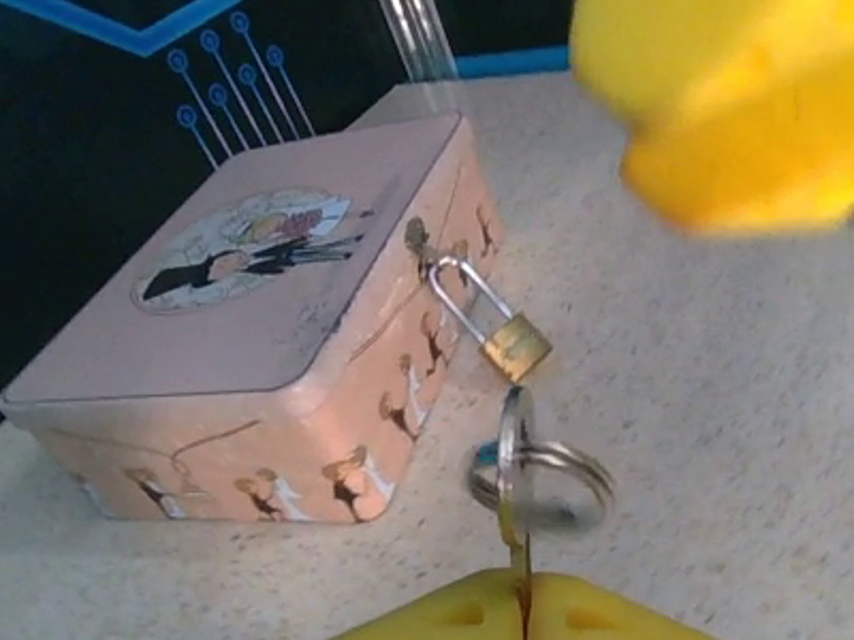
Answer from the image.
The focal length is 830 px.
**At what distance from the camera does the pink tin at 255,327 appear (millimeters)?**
370 mm

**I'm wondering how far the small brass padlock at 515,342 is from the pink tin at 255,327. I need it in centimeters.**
12.6 cm

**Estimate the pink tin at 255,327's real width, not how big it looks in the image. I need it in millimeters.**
273 mm

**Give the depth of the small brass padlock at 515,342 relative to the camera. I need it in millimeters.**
419 mm

